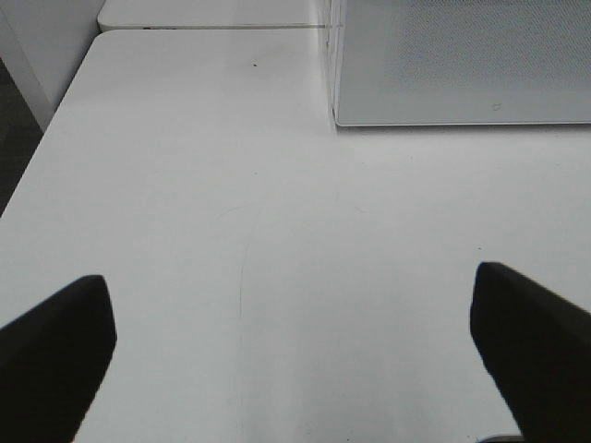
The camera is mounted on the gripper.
gripper line to the microwave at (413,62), vertical (wrist cam):
up: 4.0 centimeters
the microwave distance from viewpoint:
46.3 centimeters
the microwave L-R distance from jaws:
right: 12.6 centimeters
